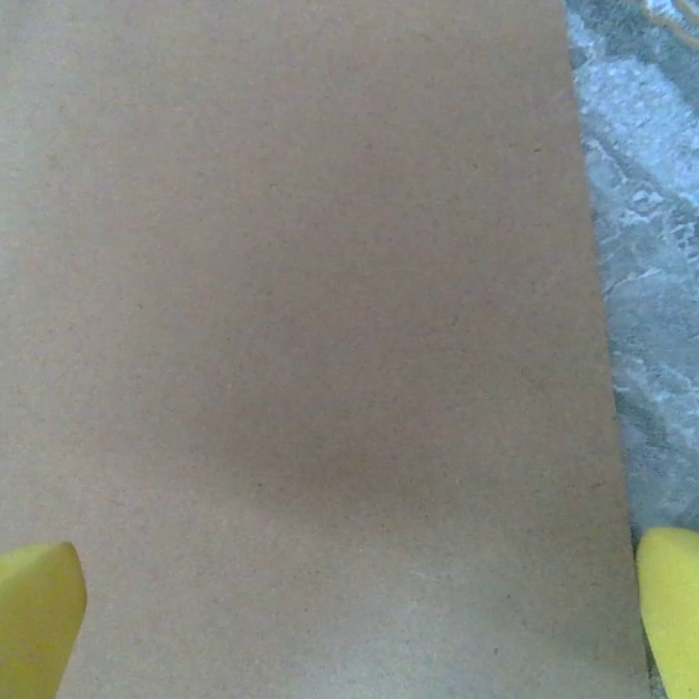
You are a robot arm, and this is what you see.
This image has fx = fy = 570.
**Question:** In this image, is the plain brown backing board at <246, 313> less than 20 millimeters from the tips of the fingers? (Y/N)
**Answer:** N.

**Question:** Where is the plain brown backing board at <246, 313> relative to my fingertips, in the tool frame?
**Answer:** Left: 23 millimeters; up: 27 millimeters; forward: 43 millimeters.

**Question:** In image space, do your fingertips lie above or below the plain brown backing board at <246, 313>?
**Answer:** Below.

